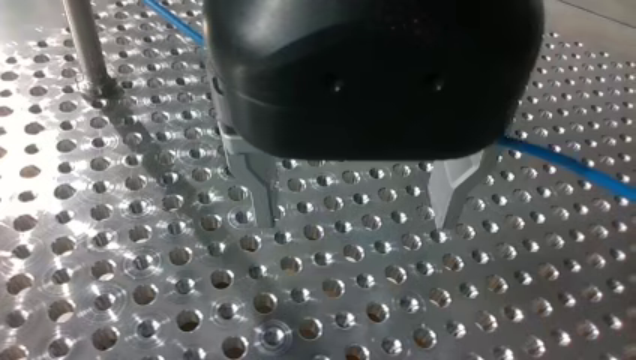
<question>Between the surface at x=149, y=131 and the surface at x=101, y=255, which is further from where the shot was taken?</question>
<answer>The surface at x=149, y=131.</answer>
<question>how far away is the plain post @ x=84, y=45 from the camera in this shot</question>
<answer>216 mm.</answer>
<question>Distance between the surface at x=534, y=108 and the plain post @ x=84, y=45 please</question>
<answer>257 mm.</answer>
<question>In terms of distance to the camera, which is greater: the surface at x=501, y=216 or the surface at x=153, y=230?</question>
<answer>The surface at x=501, y=216.</answer>
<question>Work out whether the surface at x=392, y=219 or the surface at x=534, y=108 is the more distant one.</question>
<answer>The surface at x=534, y=108.</answer>
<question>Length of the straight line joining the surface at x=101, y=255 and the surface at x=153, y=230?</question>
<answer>22 mm.</answer>
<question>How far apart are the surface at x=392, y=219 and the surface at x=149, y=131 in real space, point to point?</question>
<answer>127 mm.</answer>
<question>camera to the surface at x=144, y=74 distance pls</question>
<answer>254 mm.</answer>
